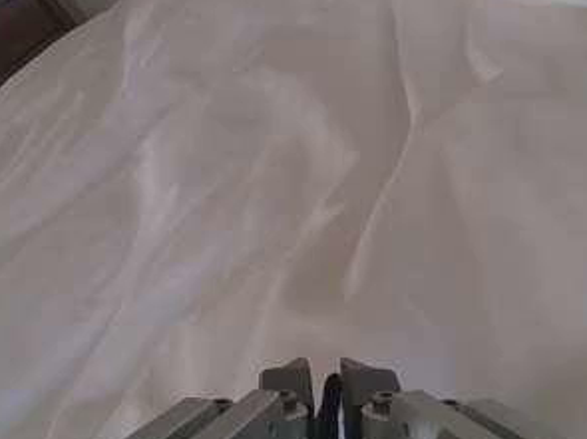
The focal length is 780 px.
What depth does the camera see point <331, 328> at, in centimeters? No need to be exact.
28 cm
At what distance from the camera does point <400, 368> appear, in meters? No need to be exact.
0.25 m
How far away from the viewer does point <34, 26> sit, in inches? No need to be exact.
109 in
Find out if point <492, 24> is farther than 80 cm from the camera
No
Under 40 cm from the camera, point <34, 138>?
No
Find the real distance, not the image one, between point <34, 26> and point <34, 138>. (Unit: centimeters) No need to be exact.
211 cm
